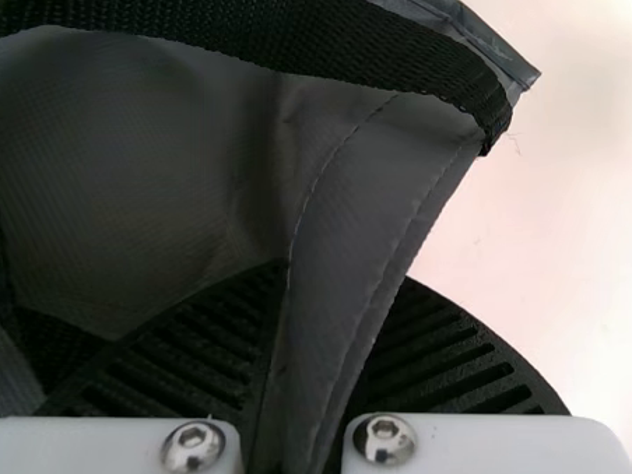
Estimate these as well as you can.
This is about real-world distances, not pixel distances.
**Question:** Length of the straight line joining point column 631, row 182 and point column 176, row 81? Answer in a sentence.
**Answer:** The real-world distance between point column 631, row 182 and point column 176, row 81 is approximately 412mm.

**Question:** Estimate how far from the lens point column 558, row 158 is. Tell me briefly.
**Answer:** The camera is separated from point column 558, row 158 by 429mm.

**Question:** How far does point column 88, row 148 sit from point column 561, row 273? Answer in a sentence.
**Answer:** The 3D distance between point column 561, row 273 and point column 88, row 148 comes to 348mm.

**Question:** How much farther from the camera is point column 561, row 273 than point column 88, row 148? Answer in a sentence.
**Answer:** Measured from the camera, point column 561, row 273 sits behind point column 88, row 148 by 196mm.

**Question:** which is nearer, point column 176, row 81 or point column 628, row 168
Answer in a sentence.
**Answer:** Between point column 176, row 81 and point column 628, row 168, the lens is nearest to point column 176, row 81.

